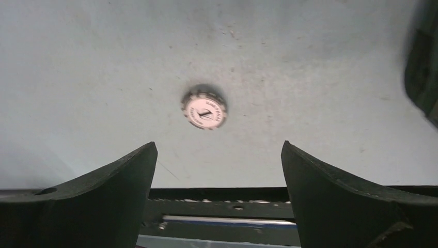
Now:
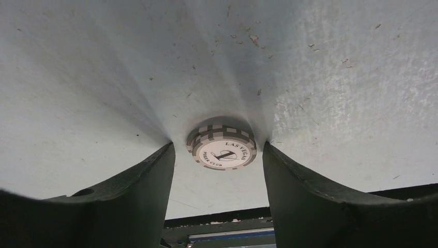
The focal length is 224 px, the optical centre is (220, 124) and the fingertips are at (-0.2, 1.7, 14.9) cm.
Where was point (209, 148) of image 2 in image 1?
[195, 105]
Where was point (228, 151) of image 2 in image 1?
[207, 110]
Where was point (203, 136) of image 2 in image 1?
[193, 95]
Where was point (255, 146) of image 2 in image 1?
[227, 111]
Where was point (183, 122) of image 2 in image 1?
[182, 83]
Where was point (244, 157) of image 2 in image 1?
[217, 119]
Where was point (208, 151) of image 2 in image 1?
[195, 107]
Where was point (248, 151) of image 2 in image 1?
[220, 113]
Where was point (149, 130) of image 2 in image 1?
[159, 86]
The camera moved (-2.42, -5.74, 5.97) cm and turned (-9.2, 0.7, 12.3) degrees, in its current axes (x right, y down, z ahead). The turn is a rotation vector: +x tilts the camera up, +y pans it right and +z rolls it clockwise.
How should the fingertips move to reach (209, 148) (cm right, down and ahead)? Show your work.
Same point in image 1: (195, 105)
Lens distortion: small
With the camera's turn undone = (195, 105) rotated by (9.2, -0.7, -12.3) degrees = (184, 74)
Disparity in y = 74 − 148 = -74 px
Pixels from centre = 74 − 124 = -50 px
Depth = (focal length × move down − pixels from centre × move ahead) ÷ disparity = (224 × (-5.74) − (-50) × 5.97) ÷ (-74) = (-1285.76 − (-298.5)) ÷ (-74) = -987.26 ÷ (-74) = 13.3 cm
Right of the camera = (x − centre x) × depth ÷ focal length = (209 − 220) × 13.3 ÷ 224 = -0.7 cm
Down from the camera = (y − centre y) × depth ÷ focal length = (148 − 124) × 13.3 ÷ 224 = 1.4 cm
From the fingertips = (right, down, depth) − fingertips = (-0.7, 1.4, 13.3) − (-0.2, 1.7, 14.9) = (-0.5, -0.3, -1.6) cm
Between the fingers? maybe
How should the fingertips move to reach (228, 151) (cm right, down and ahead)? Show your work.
Same point in image 1: (207, 110)
Lens distortion: small
With the camera's turn undone = (207, 110) rotated by (9.2, -0.7, -12.3) degrees = (197, 77)
Disparity in y = 77 − 151 = -74 px
Pixels from centre = 77 − 124 = -47 px
Depth = (focal length × move down − pixels from centre × move ahead) ÷ disparity = (224 × (-5.74) − (-47) × 5.97) ÷ (-74) = (-1285.76 − (-280.59)) ÷ (-74) = -1005.17 ÷ (-74) = 13.6 cm
Right of the camera = (x − centre x) × depth ÷ focal length = (228 − 220) × 13.6 ÷ 224 = 0.5 cm
Down from the camera = (y − centre y) × depth ÷ focal length = (151 − 124) × 13.6 ÷ 224 = 1.6 cm
From the fingertips = (right, down, depth) − fingertips = (0.5, 1.6, 13.6) − (-0.2, 1.7, 14.9) = (0.7, -0.1, -1.3) cm
Between the fingers? maybe
